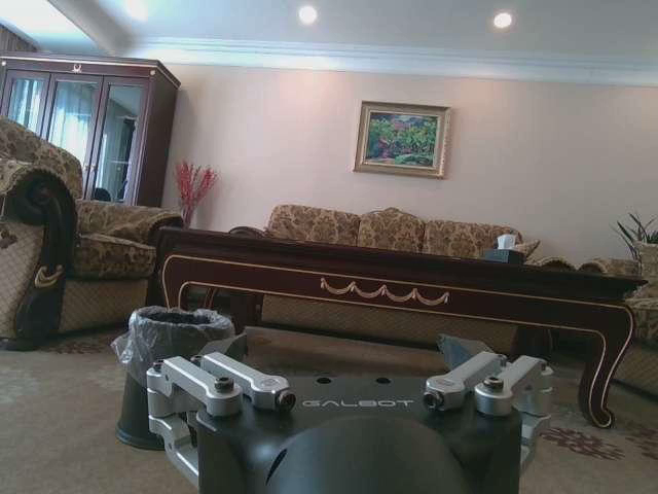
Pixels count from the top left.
larger camera distance the bin at (140, 353) or the point at (47, 74) ... The point at (47, 74).
point-to-point distance the bin at (140, 353)–the point at (350, 116) ... 3.2 m.
the point at (348, 319) camera distance ... 2.6 m.
camera-to-point at (219, 105) distance ... 3.8 m.
distant one of the point at (41, 238), the point at (350, 116) ... The point at (350, 116).
the point at (397, 346)/the point at (534, 97) closer to camera ... The point at (397, 346).
the point at (348, 319) ↔ the point at (47, 74) distance ... 3.5 m.
